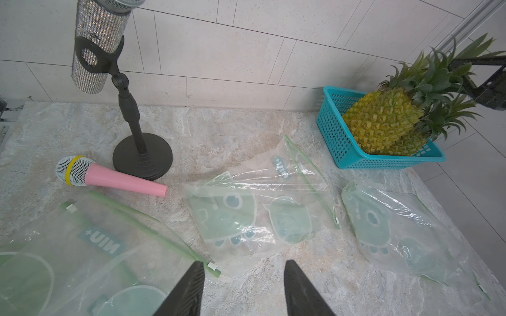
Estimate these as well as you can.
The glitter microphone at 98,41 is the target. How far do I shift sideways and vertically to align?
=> 160 mm to the left / 115 mm up
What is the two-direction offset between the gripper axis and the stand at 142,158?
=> 210 mm to the left / 63 mm down
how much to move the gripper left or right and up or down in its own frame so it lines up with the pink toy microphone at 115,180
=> 231 mm to the left / 75 mm down
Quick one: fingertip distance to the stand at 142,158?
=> 344 mm
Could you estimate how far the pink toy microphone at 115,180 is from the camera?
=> 312 mm
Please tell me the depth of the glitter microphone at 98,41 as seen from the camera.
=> 192 mm
